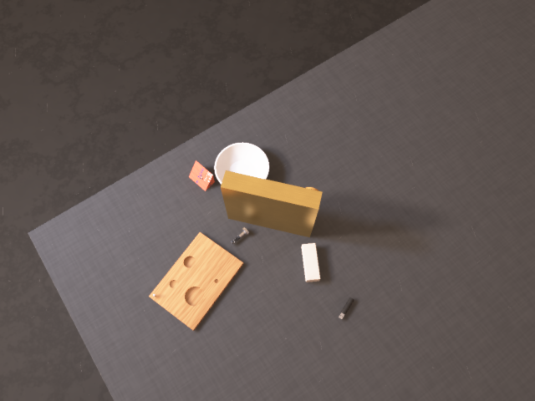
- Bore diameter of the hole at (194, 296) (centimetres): 4.2
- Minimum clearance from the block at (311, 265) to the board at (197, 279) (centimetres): 13.5
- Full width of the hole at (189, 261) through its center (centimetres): 2.7
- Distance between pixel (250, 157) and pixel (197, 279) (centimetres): 32.0
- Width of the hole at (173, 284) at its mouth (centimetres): 1.8
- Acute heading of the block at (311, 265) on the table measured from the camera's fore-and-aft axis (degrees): 6
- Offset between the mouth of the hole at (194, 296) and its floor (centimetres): 0.9
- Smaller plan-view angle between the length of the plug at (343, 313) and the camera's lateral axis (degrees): 56
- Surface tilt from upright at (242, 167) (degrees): 90
